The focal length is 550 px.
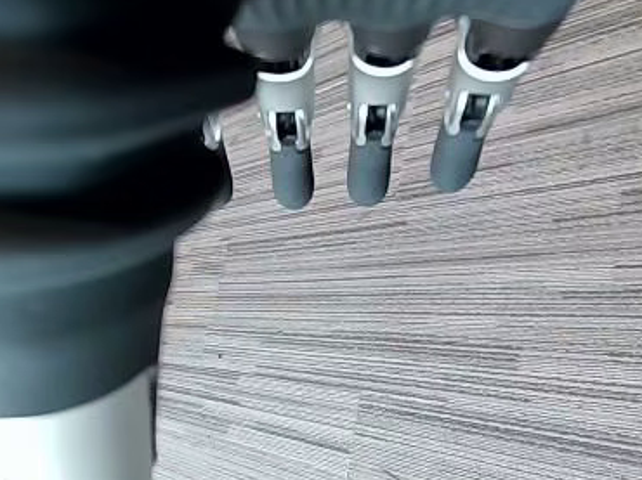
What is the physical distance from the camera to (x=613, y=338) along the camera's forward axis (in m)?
0.620

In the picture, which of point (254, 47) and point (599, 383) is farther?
point (599, 383)

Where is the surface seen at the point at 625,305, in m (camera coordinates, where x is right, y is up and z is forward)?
(0.325, -0.074, 0.625)

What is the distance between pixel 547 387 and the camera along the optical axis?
64.5cm

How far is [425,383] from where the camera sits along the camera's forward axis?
748 mm

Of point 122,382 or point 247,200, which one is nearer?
point 122,382

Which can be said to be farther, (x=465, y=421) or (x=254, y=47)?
(x=465, y=421)

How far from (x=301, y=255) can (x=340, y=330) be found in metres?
0.182

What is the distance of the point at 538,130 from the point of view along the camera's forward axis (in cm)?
76.7

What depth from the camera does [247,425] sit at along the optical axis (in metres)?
0.935

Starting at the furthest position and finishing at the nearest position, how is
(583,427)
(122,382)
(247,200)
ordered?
1. (247,200)
2. (583,427)
3. (122,382)

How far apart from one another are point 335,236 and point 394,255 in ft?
0.439

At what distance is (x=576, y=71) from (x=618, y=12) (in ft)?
0.252

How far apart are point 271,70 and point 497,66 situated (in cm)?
5.2

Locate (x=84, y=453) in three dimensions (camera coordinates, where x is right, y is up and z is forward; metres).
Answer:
(-0.026, -0.024, 0.056)

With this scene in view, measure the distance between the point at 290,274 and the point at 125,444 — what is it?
0.939 m

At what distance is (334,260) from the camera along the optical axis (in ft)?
3.079

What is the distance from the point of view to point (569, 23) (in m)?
0.792

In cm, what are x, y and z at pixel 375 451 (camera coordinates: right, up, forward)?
(7.8, -30.1, 76.0)

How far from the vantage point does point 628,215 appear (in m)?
0.655

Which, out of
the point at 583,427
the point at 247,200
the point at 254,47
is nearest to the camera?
the point at 254,47

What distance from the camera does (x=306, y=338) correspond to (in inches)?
36.11

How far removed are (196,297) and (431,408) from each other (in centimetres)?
61.4
